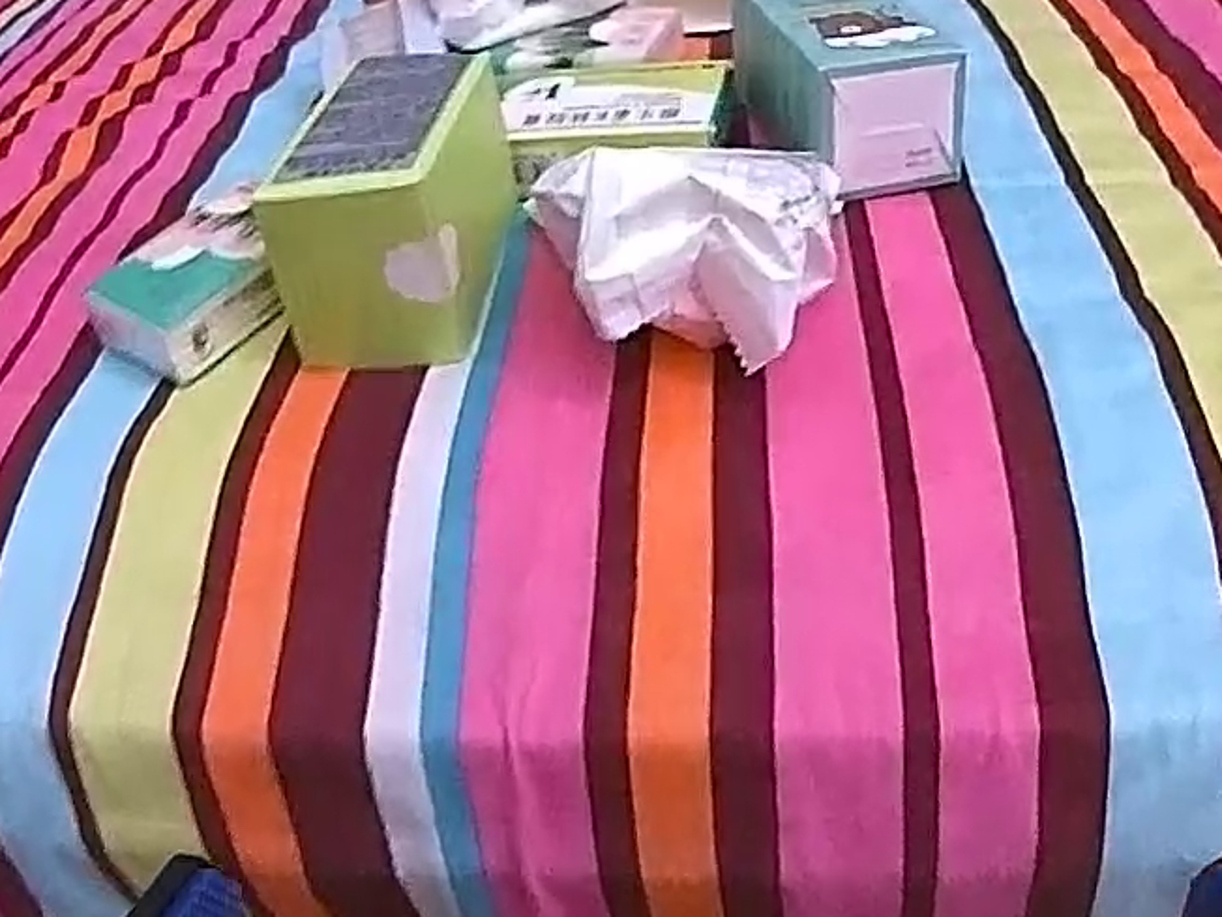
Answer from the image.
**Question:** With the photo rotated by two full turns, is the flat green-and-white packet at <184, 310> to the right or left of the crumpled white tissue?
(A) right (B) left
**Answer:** (B)

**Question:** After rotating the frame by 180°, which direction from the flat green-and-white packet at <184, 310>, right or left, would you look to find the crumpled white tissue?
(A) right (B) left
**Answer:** (B)

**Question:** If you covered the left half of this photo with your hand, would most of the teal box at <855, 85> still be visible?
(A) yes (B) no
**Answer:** (A)

